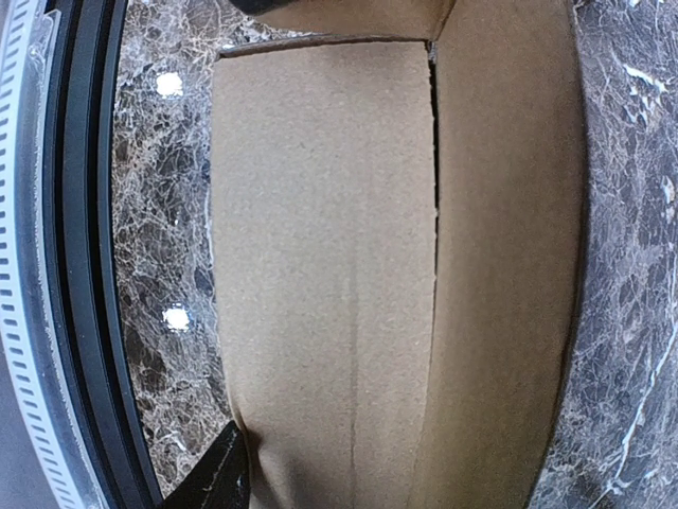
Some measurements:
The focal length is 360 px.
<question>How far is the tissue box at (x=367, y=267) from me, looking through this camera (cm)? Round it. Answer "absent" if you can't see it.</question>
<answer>absent</answer>
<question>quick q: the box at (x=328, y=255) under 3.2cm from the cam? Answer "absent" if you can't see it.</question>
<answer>no</answer>
